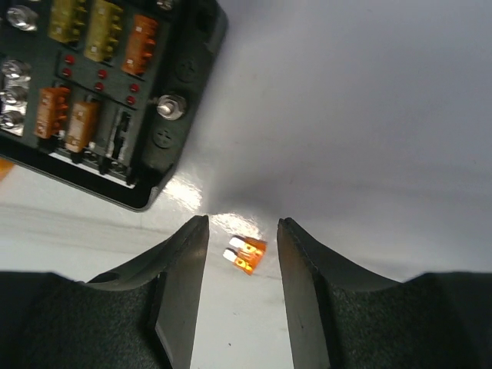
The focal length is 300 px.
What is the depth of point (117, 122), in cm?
11.9
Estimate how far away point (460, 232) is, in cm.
15.5
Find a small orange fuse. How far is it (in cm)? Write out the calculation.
Position in the image: (247, 253)
Endpoints: (229, 242), (259, 260)
Span in the image = sqrt((259 - 229)^2 + (260 - 242)^2) = 35 px
Physical span: about 1.9 cm
Distance = focal length * physical span / span in the image = 300 * 1.9 / 35 = 16.3 cm
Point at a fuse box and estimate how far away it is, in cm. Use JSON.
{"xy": [103, 77], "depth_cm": 11.1}
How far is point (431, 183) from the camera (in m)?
0.15
